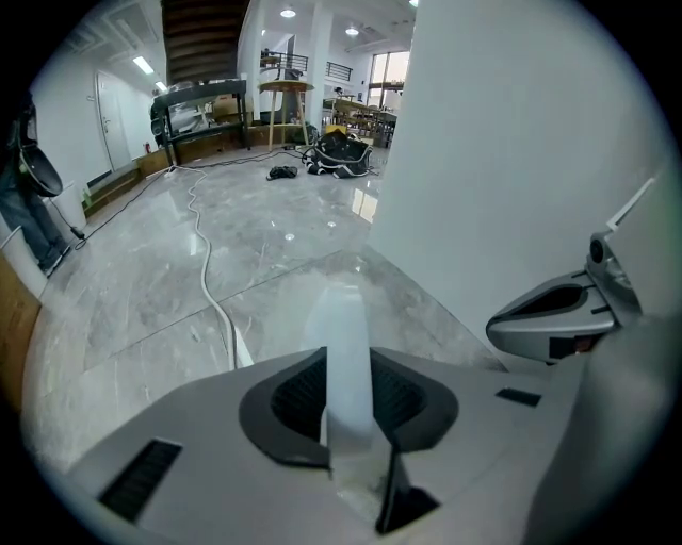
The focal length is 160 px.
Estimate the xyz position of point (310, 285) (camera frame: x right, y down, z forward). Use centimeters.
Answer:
(-5.7, 2.6, 28.5)

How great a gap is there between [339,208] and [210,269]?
16.03 inches

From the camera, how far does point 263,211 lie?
45.9cm

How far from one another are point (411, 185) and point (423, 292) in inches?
7.98

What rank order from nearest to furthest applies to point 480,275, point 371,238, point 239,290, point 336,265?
point 480,275 → point 239,290 → point 336,265 → point 371,238

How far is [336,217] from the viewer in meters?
0.465

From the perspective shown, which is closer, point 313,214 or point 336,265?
point 336,265

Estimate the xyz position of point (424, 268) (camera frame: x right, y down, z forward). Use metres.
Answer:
(0.158, -0.005, 0.289)

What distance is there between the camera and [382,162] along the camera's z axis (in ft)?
3.990

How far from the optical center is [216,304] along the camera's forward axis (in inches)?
9.02

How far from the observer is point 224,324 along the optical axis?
0.699ft

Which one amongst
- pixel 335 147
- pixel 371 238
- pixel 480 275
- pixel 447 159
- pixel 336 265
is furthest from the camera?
pixel 335 147

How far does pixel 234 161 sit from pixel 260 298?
1.460m

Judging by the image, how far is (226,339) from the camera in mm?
199

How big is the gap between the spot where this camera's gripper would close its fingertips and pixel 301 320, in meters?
0.146

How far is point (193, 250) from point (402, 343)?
1.619ft

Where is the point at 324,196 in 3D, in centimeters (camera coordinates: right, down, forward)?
(-6.6, -28.3, 57.0)

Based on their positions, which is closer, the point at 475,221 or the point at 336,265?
the point at 475,221

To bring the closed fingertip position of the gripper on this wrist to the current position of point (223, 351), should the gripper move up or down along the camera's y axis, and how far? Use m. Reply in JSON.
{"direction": "down", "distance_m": 0.062}

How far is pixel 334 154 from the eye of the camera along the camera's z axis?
0.796 meters

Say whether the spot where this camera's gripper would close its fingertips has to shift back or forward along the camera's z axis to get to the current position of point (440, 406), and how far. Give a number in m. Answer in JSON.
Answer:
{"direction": "back", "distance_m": 0.072}

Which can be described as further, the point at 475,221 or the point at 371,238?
the point at 371,238

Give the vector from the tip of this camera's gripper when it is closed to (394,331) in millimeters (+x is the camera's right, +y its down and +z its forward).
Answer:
(76, 43, 131)

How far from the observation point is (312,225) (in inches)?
16.71

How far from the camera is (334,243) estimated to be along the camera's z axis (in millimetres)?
377

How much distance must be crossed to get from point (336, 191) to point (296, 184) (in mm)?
182

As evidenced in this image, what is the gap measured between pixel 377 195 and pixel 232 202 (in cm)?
57.1
